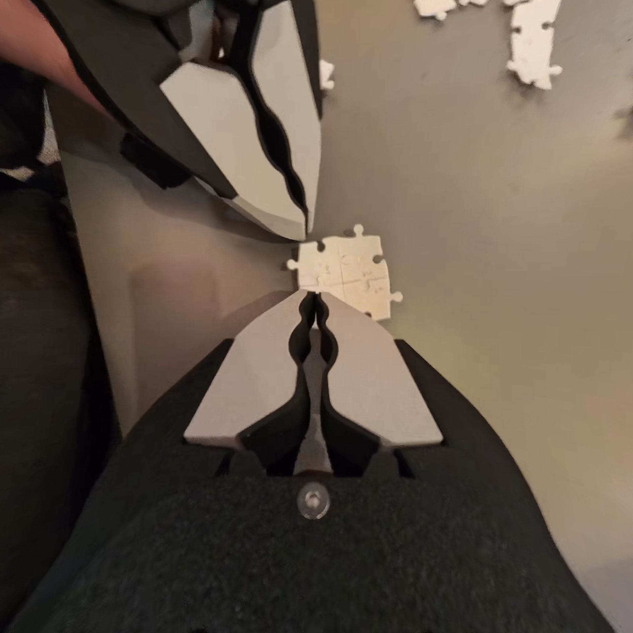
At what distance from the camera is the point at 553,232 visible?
0.562 feet

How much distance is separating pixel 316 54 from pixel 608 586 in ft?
1.063

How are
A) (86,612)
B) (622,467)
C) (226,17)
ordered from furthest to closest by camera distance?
(622,467) → (226,17) → (86,612)

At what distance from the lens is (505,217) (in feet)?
0.562

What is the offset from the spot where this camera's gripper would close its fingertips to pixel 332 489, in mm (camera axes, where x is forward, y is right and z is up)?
(-92, 4, -43)

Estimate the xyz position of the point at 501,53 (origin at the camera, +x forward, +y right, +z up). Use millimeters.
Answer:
(178, 124, 177)

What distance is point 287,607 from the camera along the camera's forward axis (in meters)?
0.038

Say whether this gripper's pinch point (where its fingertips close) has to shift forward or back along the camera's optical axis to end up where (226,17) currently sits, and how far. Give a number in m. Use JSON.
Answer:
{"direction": "back", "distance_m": 0.040}

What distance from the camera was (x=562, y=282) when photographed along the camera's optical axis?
169 mm

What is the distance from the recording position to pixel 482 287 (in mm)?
168

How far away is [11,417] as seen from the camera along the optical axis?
121 mm

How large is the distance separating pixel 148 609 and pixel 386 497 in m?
0.039

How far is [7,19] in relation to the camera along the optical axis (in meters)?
0.084

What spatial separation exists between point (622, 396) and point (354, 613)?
0.224m

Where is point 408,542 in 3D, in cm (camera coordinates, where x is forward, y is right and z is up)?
(4.4, 1.5, -3.8)

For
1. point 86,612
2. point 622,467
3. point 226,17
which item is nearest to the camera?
point 86,612

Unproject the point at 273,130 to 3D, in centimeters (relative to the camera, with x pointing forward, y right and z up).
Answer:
(12.0, -1.9, 8.4)

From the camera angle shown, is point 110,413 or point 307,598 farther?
point 110,413

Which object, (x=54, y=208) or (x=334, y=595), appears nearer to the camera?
(x=334, y=595)

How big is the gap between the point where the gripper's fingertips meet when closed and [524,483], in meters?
0.108

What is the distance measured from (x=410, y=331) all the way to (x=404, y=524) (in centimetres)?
13.0

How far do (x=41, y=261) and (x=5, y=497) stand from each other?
120 mm

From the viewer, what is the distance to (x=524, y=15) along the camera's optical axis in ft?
0.572

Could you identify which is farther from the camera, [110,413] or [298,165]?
[110,413]

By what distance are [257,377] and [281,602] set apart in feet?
0.159

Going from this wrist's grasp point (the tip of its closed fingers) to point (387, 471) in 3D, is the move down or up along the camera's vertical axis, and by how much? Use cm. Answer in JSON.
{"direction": "down", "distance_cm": 4.3}

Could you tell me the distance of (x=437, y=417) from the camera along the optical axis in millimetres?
69
